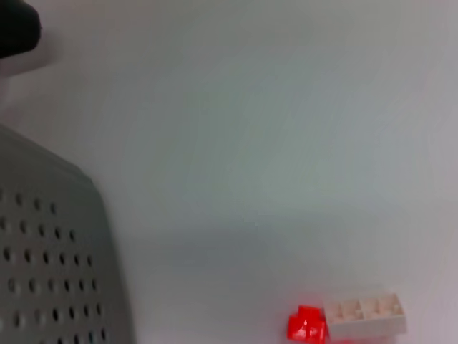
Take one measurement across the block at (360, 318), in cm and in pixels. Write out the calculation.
Physical size: about 3.0 cm
Edges: (327, 323), (403, 312)
Size in pixels = sqrt((403 - 327)^2 + (323 - 312)^2) = 77 px
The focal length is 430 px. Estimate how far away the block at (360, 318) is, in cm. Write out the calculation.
Distance = focal length * physical size / size in pixels = 430 * 3.0 / 77 = 16.8 cm
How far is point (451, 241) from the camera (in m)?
0.191
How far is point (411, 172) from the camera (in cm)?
20.0
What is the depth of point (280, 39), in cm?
22.8
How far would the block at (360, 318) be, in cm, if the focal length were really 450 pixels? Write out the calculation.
Distance = focal length * physical size / size in pixels = 450 * 3.0 / 77 = 17.5 cm
